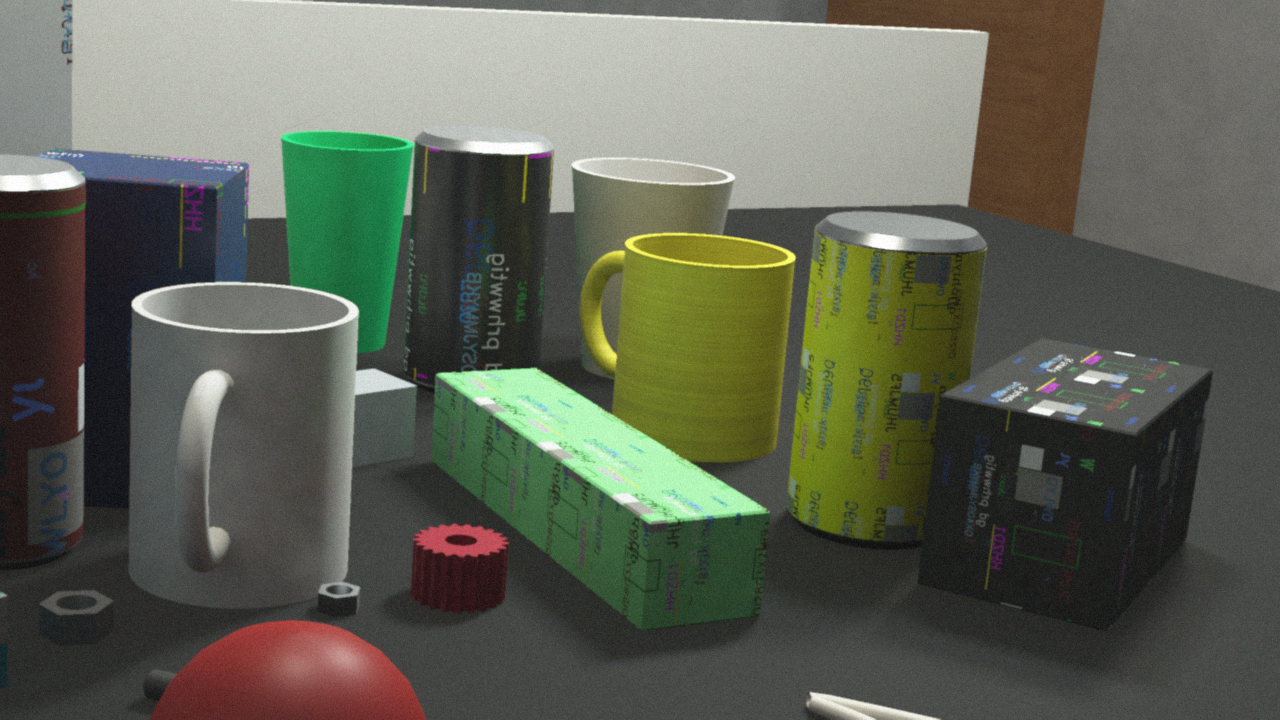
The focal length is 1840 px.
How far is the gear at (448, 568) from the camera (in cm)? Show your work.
Actual span ~ 3.2 cm
Endpoints: (412, 566), (506, 572)
Apparent span = sqrt((506 - 412)**2 + (572 - 566)**2) = 94 px
Depth = focal length * actual span / apparent span = 1840 * 3.2 / 94 = 62.6 cm
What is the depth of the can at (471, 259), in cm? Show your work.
Actual span ~ 6.5 cm
Endpoints: (409, 257), (546, 263)
Apparent span = sqrt((546 - 409)**2 + (263 - 257)**2) = 137 px
Depth = focal length * actual span / apparent span = 1840 * 6.5 / 137 = 87.3 cm
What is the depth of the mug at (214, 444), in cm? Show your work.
Actual span ~ 7.2 cm
Endpoints: (130, 443), (352, 448)
Apparent span = sqrt((352 - 130)**2 + (448 - 443)**2) = 222 px
Depth = focal length * actual span / apparent span = 1840 * 7.2 / 222 = 59.7 cm
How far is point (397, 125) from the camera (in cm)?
132.2
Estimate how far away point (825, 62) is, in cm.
150.2
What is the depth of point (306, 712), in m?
0.403
